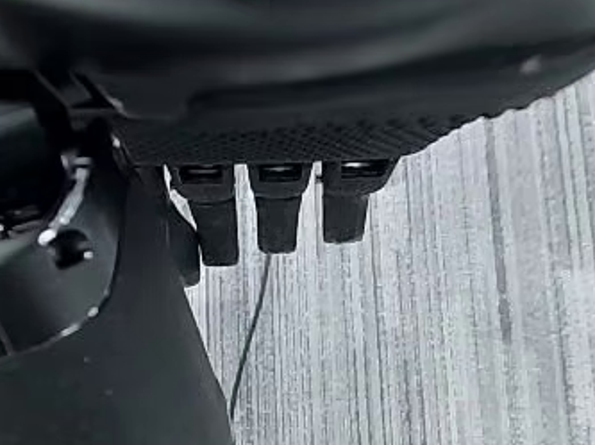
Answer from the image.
How far is the surface at (383,285) from where the picture was taken? A rough figure will do. Answer in a sentence.
I'd say 51 cm.
which one is more distant the surface at (38,410) or the surface at (276,277)
Answer in a sentence.
The surface at (276,277) is more distant.
What is the true 3D distance from the surface at (511,192) to the surface at (383,285)? A rough figure will do. Tell me briefly.
roughly 15 cm
I want to know how far the surface at (563,163) is from the camera. A rough figure will do. Answer in a sentence.
The camera is 55 cm from the surface at (563,163).
What depth would a depth sensor at the camera report for the surface at (301,125)? A rough figure will do. Tell me briefly.
7 cm from the camera.
Find the depth of the surface at (442,168). A rough figure will do. Tell me briefly.
Depth: 54 cm.
